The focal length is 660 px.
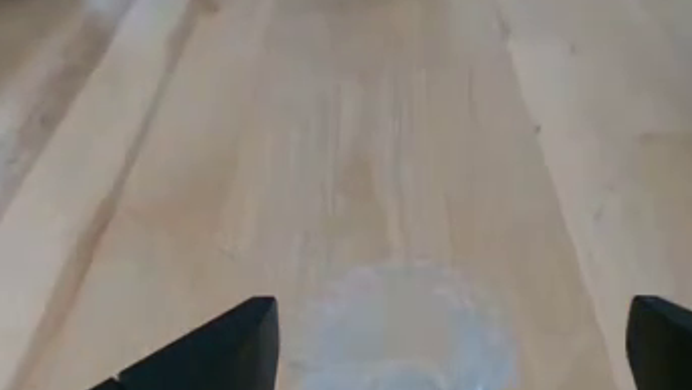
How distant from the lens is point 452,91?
339 mm

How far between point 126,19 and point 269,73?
0.422ft

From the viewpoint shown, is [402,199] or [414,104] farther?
[414,104]

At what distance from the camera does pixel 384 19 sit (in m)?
0.41

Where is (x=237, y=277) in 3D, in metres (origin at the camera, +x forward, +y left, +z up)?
(0.249, 0.041, -0.031)

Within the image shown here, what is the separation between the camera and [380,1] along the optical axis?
429mm

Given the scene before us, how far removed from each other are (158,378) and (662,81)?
1.081 feet

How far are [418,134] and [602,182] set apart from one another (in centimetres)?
8.7

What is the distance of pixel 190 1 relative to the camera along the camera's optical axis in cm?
44.7

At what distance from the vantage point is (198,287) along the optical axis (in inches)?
9.70

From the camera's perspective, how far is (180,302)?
0.793 feet

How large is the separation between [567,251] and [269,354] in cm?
17.5

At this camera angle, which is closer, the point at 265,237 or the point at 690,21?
the point at 265,237

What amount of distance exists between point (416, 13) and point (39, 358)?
293mm

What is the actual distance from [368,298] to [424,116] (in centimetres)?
12.0

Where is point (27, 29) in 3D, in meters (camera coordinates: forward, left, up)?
(0.431, 0.202, 0.105)

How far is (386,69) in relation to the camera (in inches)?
14.23

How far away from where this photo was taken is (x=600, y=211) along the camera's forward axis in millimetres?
262

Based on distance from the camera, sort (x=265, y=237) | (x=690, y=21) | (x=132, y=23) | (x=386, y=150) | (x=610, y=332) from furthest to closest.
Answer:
(x=132, y=23), (x=690, y=21), (x=386, y=150), (x=265, y=237), (x=610, y=332)

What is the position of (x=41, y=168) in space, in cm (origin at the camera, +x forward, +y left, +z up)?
(31.1, 14.0, 1.2)

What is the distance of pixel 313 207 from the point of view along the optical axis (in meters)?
0.28

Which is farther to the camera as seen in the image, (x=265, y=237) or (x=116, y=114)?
(x=116, y=114)

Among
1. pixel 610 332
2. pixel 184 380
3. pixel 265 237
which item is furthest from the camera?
pixel 265 237
